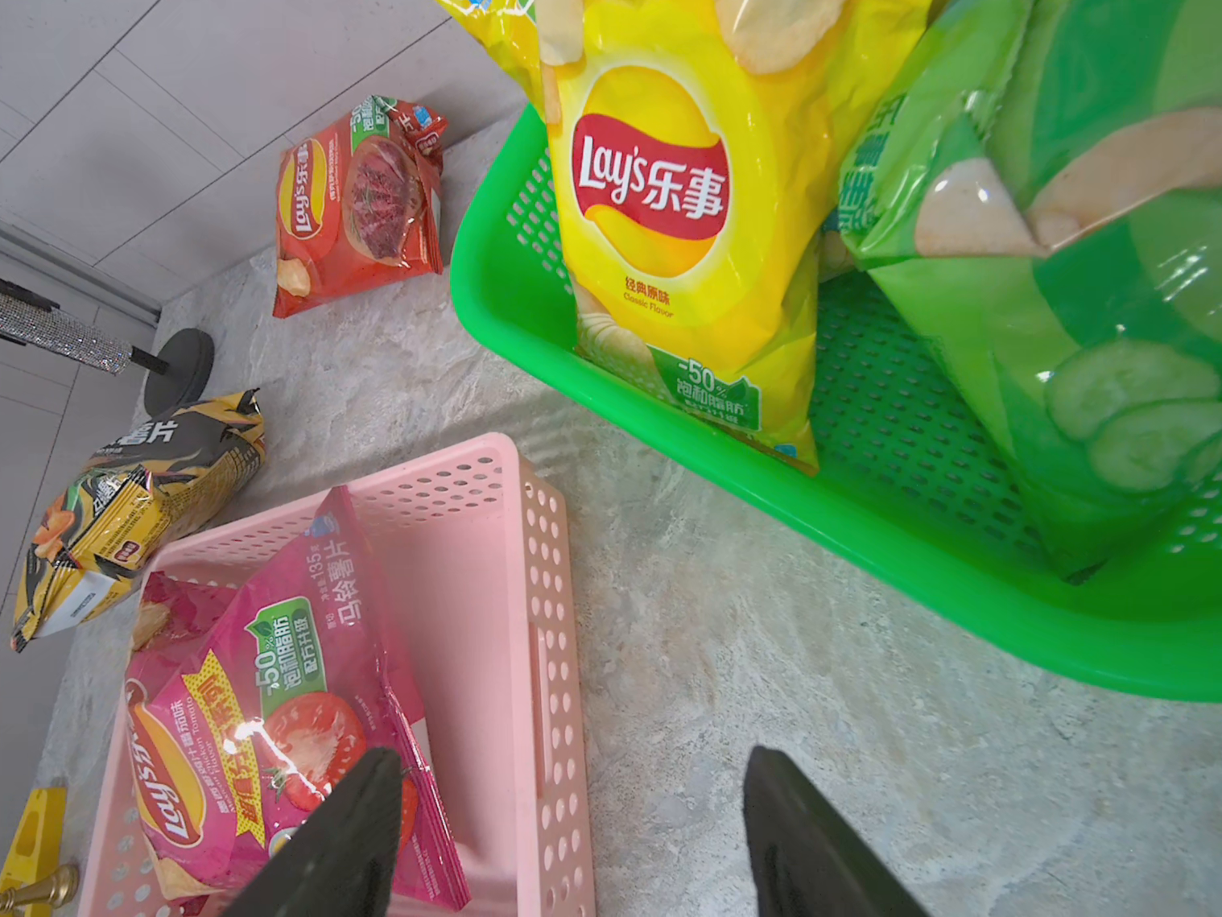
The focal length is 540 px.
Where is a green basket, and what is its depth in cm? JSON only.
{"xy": [1145, 623], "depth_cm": 14.9}
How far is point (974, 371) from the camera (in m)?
0.20
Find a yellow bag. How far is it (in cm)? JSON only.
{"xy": [720, 69], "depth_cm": 17.1}
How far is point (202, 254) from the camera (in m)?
0.66
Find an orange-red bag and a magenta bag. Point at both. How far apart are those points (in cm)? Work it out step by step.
Orange-red bag: pixel (361, 174), depth ≈ 43.4 cm
Magenta bag: pixel (270, 673), depth ≈ 29.1 cm
Difference in the image plane ≈ 32.0 cm
Depth difference = 43.4 - 29.1 = 14.3 cm
Distance = √(difference in the image plane² + depth difference²) = √(32.0² + 14.3²) = 35.0 cm
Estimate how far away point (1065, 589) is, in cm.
22.0
